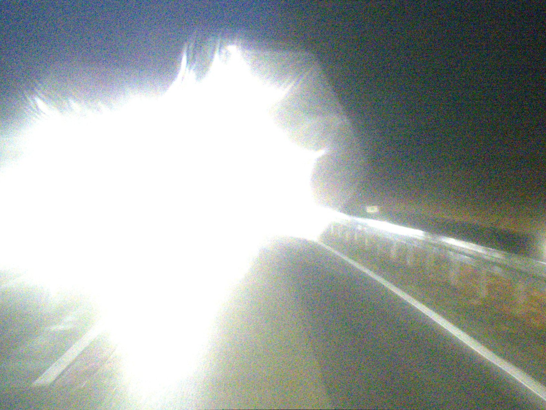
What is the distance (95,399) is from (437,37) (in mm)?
26741

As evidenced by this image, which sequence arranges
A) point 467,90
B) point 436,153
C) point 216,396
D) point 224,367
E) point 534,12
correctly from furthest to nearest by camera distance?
point 436,153
point 467,90
point 534,12
point 224,367
point 216,396

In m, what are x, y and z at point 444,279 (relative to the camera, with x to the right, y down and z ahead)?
(2.65, 1.14, 18.08)

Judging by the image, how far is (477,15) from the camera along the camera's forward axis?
31093mm

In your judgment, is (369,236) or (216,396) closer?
(216,396)

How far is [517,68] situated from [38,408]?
23789mm

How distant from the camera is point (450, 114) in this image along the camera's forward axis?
40873 millimetres

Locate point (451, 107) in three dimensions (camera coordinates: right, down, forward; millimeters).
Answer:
(6241, -3371, 40787)

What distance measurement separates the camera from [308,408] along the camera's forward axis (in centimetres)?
788

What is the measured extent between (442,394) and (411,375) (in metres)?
0.77

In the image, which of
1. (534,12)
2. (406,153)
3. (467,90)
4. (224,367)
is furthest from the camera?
(406,153)

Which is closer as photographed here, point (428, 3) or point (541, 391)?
point (541, 391)

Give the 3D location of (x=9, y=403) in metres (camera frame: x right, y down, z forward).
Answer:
(-1.81, 1.35, 8.06)

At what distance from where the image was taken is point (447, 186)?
97.8 feet

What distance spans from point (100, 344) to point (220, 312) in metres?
2.85

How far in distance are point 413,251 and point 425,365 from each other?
46.3ft

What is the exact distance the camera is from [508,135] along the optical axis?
3041 cm

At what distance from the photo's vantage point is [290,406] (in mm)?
8010

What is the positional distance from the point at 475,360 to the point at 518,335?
1462 mm

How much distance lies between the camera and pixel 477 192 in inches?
987

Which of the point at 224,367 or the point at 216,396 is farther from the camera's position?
the point at 224,367

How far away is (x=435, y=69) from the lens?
4117cm

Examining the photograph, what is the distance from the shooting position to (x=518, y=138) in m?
29.4
